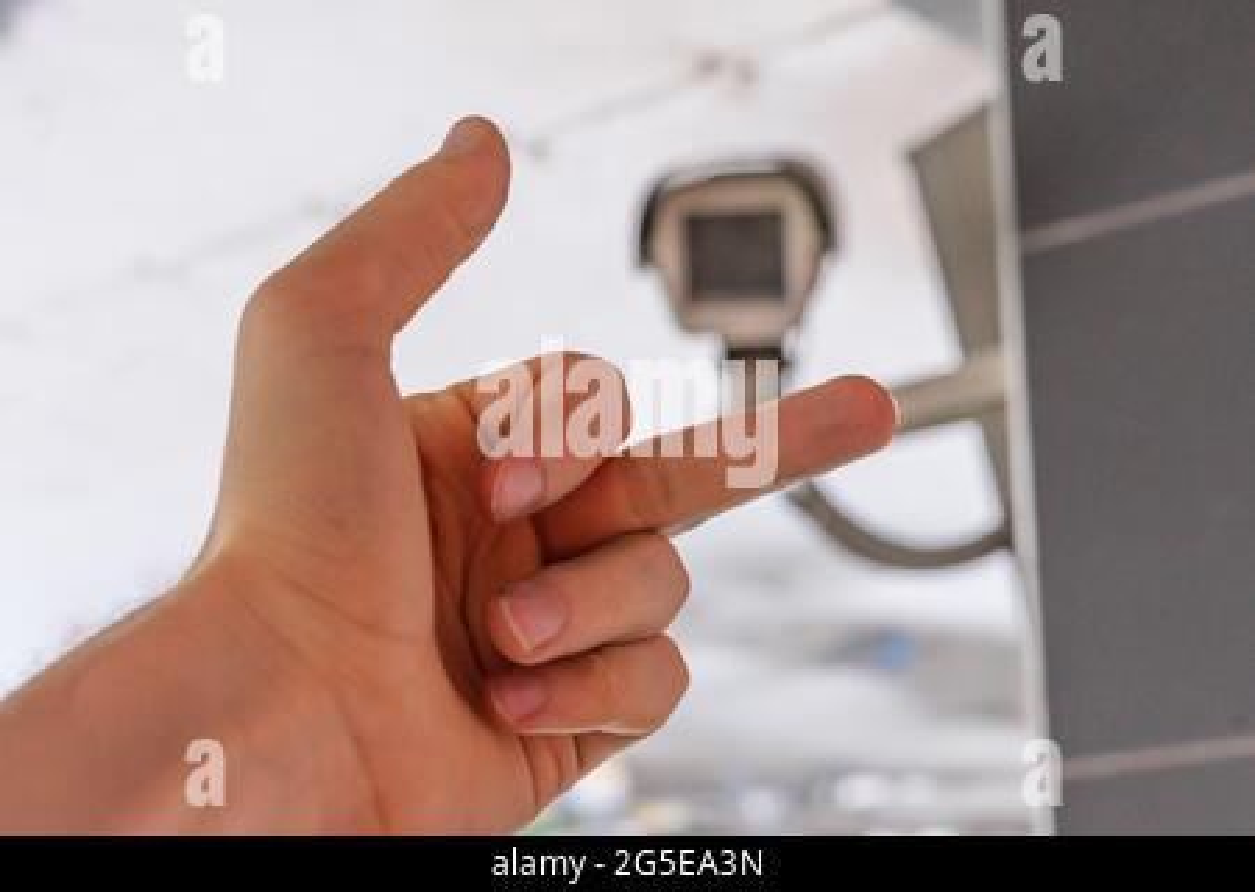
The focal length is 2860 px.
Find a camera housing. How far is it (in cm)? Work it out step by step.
Pixel: (740, 246)
Edge pixels: (662, 280), (829, 204)
Size in pixels = sqrt((829 - 662)^2 + (280 - 204)^2) = 183 px
Real size: about 13.0 cm
Depth = focal length * real size / size in pixels = 2860 * 13.0 / 183 = 203.2 cm
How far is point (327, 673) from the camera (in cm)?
133.6
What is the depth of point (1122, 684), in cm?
193.7
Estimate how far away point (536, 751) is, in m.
1.405
